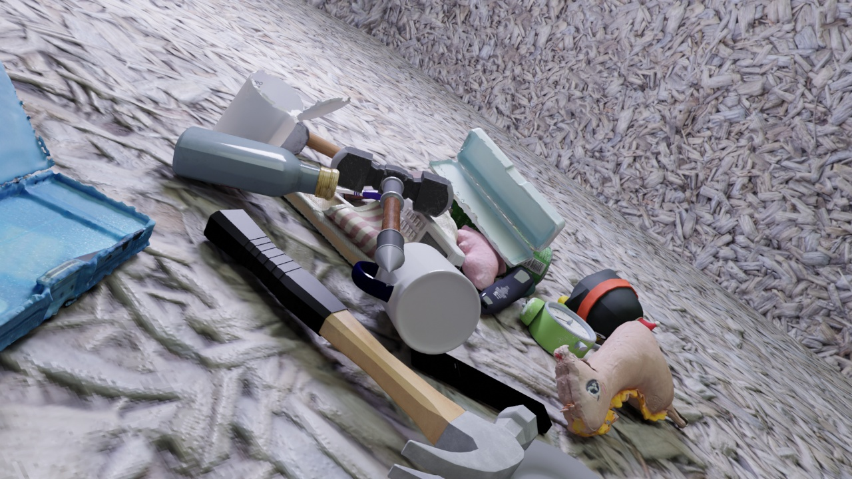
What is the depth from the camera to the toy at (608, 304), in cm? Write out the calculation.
Edges: (600, 270), (651, 329)
True size across the line of sight ≈ 11.5 cm
Apparent size = √((651 − 600)² + (329 − 270)²) = 78 px
Focal length ≈ 610 px
Distance from the camera = focal length × true size / apparent size = 610 × 11.5 / 78 = 89.9 cm
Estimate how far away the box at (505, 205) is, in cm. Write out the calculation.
Edges: (463, 143), (549, 246)
True size across the line of sight ≈ 19.0 cm
Apparent size = √((549 − 463)² + (246 − 143)²) = 134 px
Distance from the camera = focal length × true size / apparent size = 610 × 19.0 / 134 = 86.5 cm
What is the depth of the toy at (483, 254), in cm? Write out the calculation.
Edges: (458, 231), (495, 279)
True size across the line of sight ≈ 8.4 cm
Apparent size = √((495 − 458)² + (279 − 231)²) = 61 px
Distance from the camera = focal length × true size / apparent size = 610 × 8.4 / 61 = 84.0 cm
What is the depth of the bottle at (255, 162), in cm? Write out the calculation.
Edges: (174, 148), (336, 188)
True size across the line of sight ≈ 17.5 cm
Apparent size = √((336 − 174)² + (188 − 148)²) = 167 px
Distance from the camera = focal length × true size / apparent size = 610 × 17.5 / 167 = 63.9 cm
